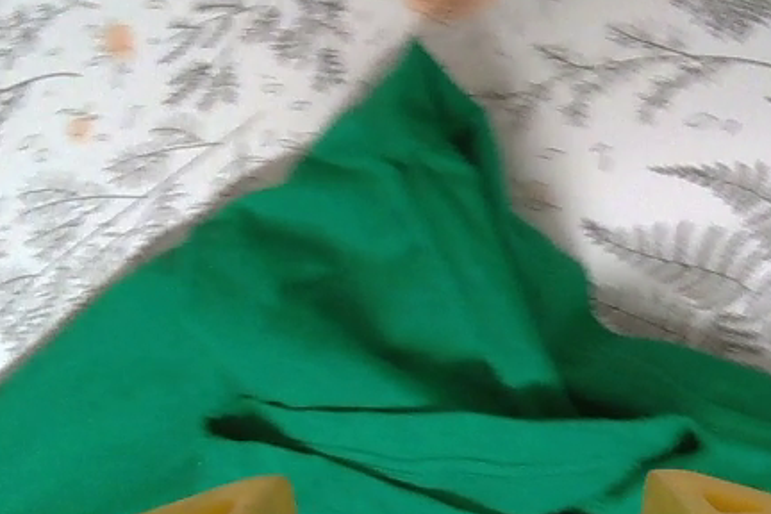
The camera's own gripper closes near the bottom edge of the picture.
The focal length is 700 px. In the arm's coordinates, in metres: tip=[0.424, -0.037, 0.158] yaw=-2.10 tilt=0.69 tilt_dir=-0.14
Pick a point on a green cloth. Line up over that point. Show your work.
Green cloth: at (366, 334)
Going straight down, the gripper lands at: (579, 439)
Error right in the picture ≈ -0.067 m
Error up in the picture ≈ 0.031 m
Picture right, in the arm's axes = (cos(yaw), sin(yaw)) = (cos(-2.10), sin(-2.10)) = (-0.505, -0.863)
Picture up, in the arm's axes = (-sin(yaw), cos(yaw)) = (0.863, -0.505)
Move = error right × picture right + error up × picture up = -0.067 × (-0.505, -0.863) + 0.031 × (0.863, -0.505) = (0.061, 0.042) m
New position = tip + move = (0.424, -0.037) + (0.061, 0.042) = (0.485, 0.005) m
Distance to move = √(0.061² + 0.042²) = 0.074 m
Already lined up (within 0.02 m)? 0.074 ≥ 0.02, so no
